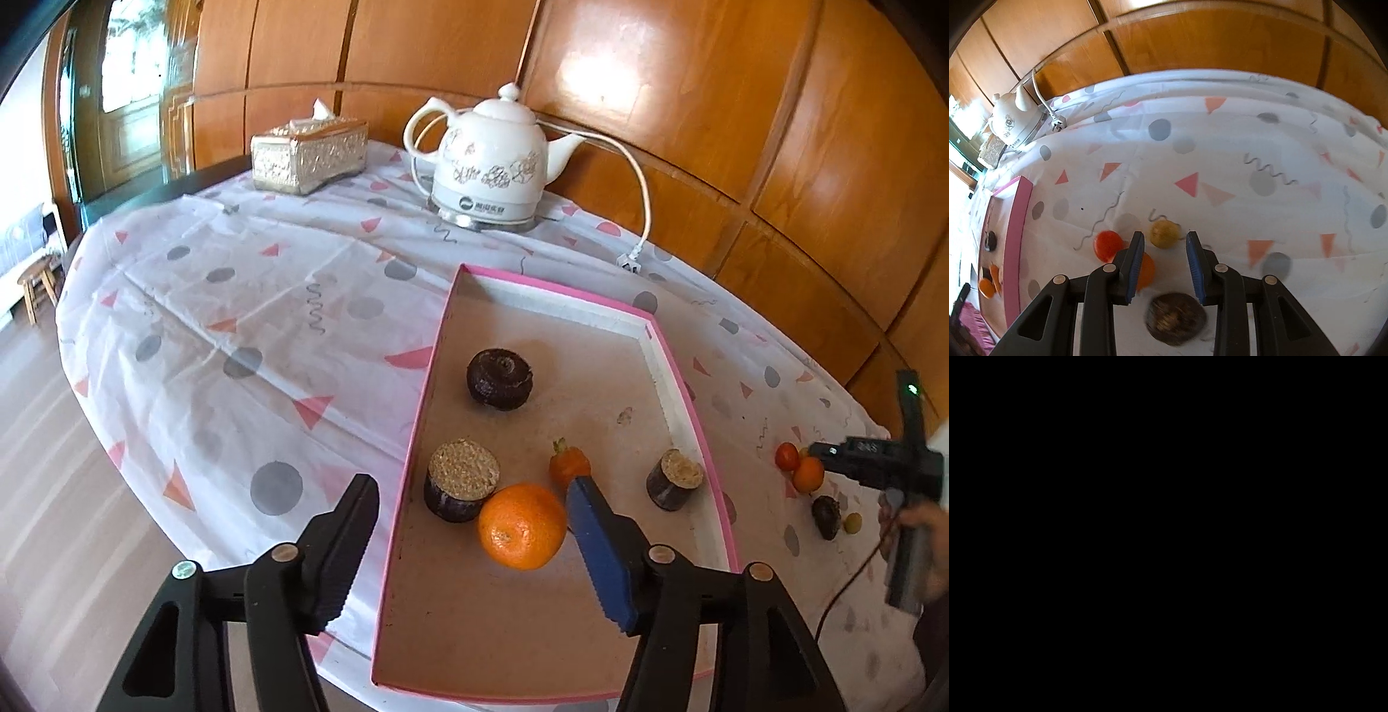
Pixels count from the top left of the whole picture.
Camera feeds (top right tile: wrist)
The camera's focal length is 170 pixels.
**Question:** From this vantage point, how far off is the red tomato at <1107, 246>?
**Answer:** 14.0 cm.

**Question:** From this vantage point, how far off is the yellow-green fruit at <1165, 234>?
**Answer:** 13.5 cm.

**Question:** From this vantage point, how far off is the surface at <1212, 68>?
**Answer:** 23.3 cm.

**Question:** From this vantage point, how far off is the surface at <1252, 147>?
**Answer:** 17.1 cm.

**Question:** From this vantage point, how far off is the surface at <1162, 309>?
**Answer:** 10.3 cm.

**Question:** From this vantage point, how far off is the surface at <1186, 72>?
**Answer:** 24.1 cm.

